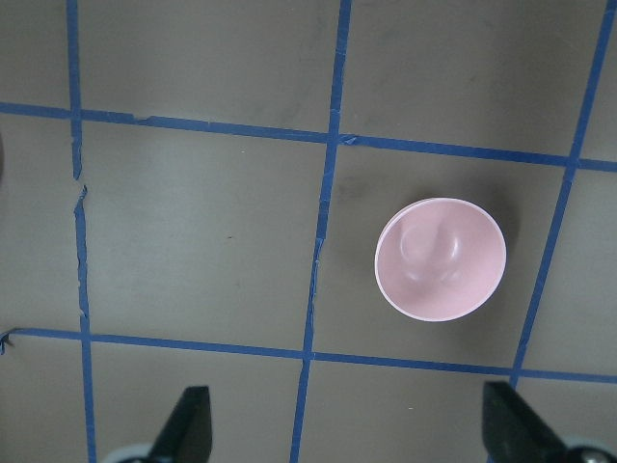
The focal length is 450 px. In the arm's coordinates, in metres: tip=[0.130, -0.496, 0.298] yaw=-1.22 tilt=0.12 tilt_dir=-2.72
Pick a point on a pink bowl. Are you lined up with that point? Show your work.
Pink bowl: pixel (440, 255)
Going straight down, the gripper lands at: (321, 223)
Error right in the image ≈ 0.120 m
Error up in the image ≈ -0.036 m
Image right, in the arm's axes = (cos(yaw), sin(yaw)) = (cos(-1.22), sin(-1.22)) = (0.344, -0.939)
Image up, in the arm's axes = (-sin(yaw), cos(yaw)) = (0.939, 0.344)
Move = error right * image right + error up * image up = 0.120 * (0.344, -0.939) + (-0.036) * (0.939, 0.344) = (0.007, -0.125) m
Goal = tip + move = (0.130, -0.496) + (0.007, -0.125) = (0.137, -0.621) m
Length of the move = sqrt(0.007^2 + (-0.125)^2) = 0.125 m
Lined up (within 0.02 m)? 0.125 >= 0.02, so no
